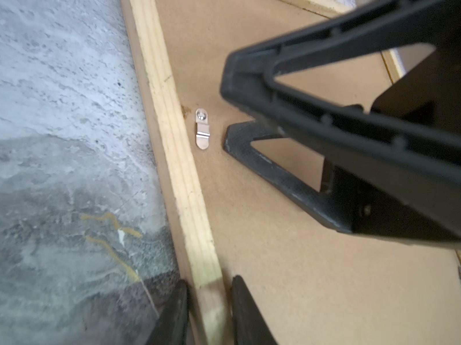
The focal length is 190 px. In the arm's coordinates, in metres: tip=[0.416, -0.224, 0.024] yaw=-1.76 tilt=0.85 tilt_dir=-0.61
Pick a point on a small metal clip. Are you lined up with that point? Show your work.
Small metal clip: pixel (202, 128)
Going straight down, the gripper lands at: (207, 289)
Offset right in the image ≈ -0.003 m
Offset up in the image ≈ 0.080 m
Image right, in the arm's axes = (cos(yaw), sin(yaw)) = (cos(-1.76), sin(-1.76)) = (-0.188, -0.982)
Image up, in the arm's axes = (-sin(yaw), cos(yaw)) = (0.982, -0.188)
Move = offset right × image right + offset up × image up = -0.003 × (-0.188, -0.982) + 0.080 × (0.982, -0.188) = (0.079, -0.012) m
Target = tip + move = (0.416, -0.224) + (0.079, -0.012) = (0.495, -0.236) m
Distance to move = √(0.079² + (-0.012)²) = 0.080 m
Lined up (within 0.02 m)? 0.080 ≥ 0.02, so no
